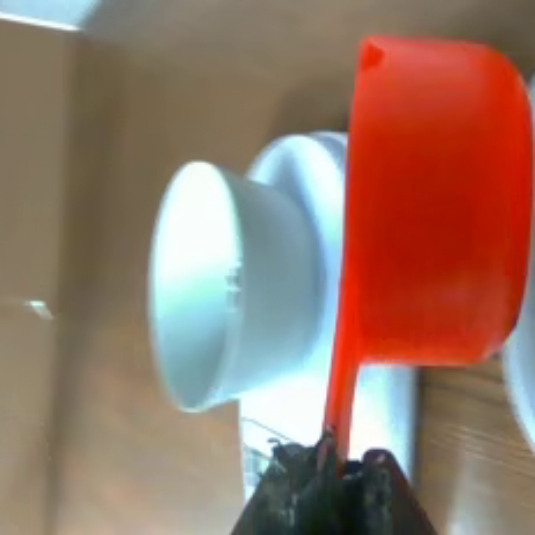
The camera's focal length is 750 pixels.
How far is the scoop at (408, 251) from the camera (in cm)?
10.7
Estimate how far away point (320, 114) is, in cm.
45.0
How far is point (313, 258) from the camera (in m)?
0.347
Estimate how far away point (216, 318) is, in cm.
41.3
